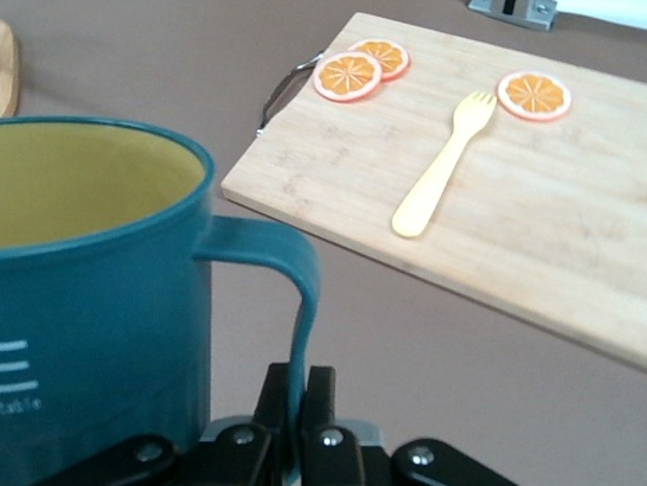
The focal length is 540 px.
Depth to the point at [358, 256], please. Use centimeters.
about 38.3 cm
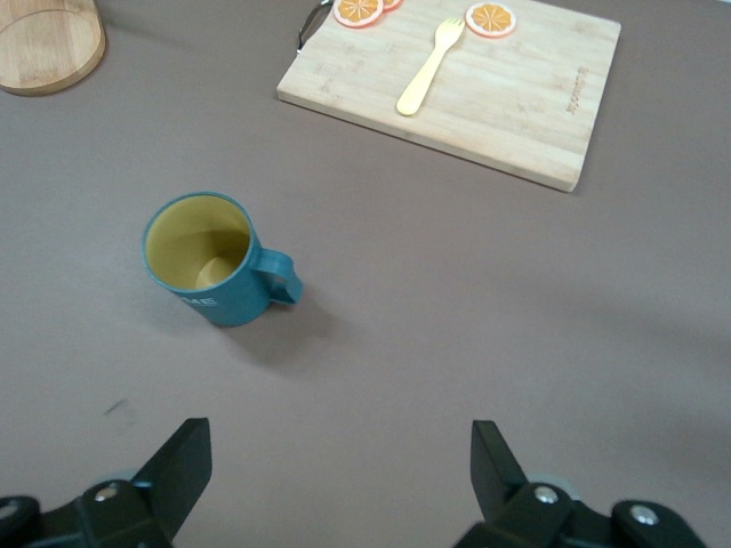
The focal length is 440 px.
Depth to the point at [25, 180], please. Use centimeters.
about 45.8 cm
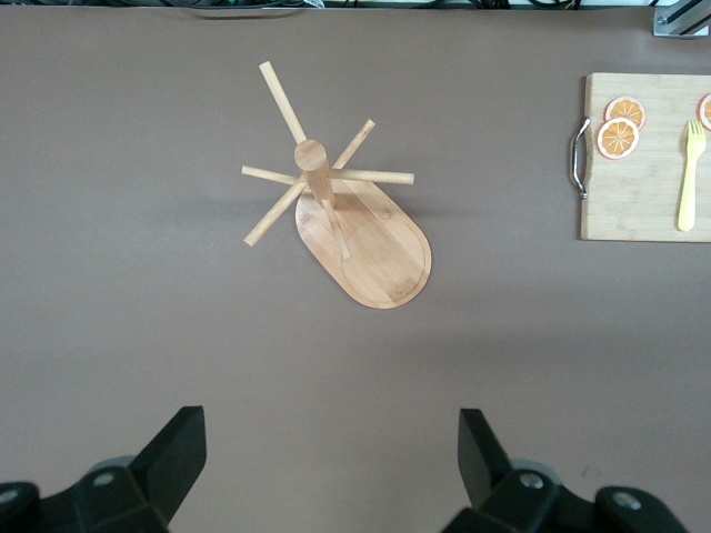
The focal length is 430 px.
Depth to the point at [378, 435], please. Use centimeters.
about 63.5 cm
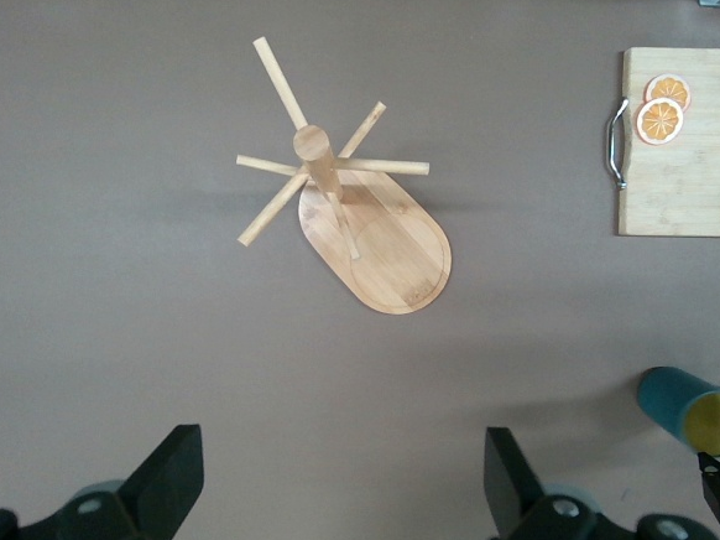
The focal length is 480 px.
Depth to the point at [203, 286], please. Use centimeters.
about 61.9 cm
